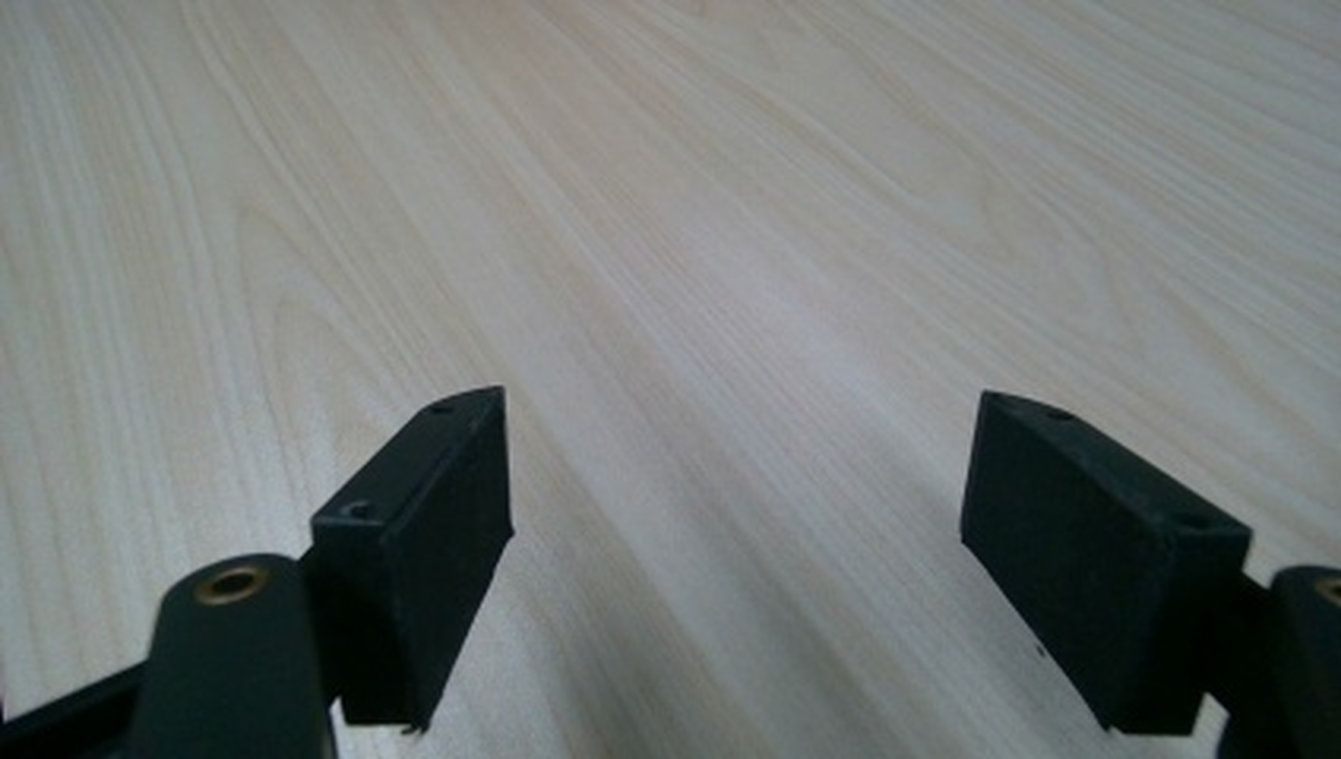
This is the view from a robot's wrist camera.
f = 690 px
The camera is 0.131 m above the table.
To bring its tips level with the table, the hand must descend 0.034 m.
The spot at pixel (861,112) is 0.000 m above the table.
